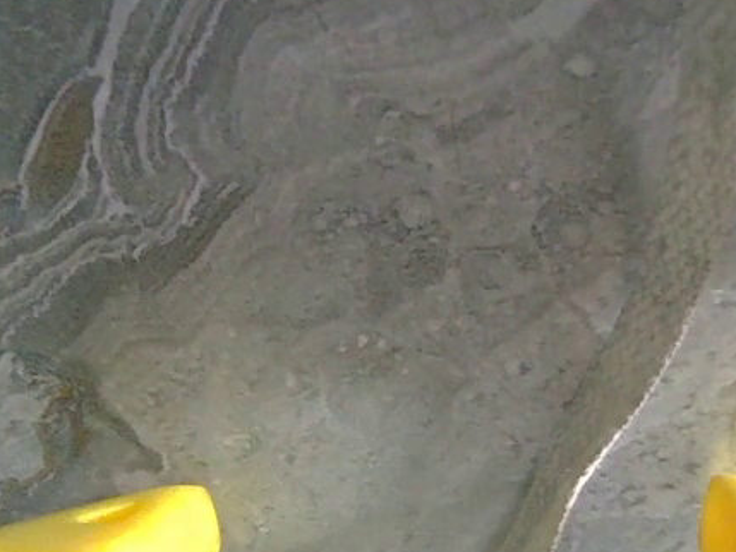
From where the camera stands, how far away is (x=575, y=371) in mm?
85

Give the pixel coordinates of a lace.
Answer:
(693, 196)

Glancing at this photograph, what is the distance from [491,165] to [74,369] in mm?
57

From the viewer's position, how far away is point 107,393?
0.292 ft

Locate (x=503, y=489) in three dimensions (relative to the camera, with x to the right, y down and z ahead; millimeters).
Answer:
(19, 30, 93)

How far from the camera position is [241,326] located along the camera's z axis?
85mm

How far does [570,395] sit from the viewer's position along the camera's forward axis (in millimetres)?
86

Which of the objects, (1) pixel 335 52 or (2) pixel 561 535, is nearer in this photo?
(1) pixel 335 52

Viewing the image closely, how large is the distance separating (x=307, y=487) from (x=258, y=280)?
3.1cm

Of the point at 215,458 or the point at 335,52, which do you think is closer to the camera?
the point at 335,52

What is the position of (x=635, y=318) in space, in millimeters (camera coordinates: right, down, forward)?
(34, 5, 82)

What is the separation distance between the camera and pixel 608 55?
0.070 metres

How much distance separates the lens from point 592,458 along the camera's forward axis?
9.0 cm

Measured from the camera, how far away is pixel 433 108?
73 mm

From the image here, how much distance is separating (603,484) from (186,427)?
0.187 feet

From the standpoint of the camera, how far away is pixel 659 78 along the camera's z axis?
2.78 inches
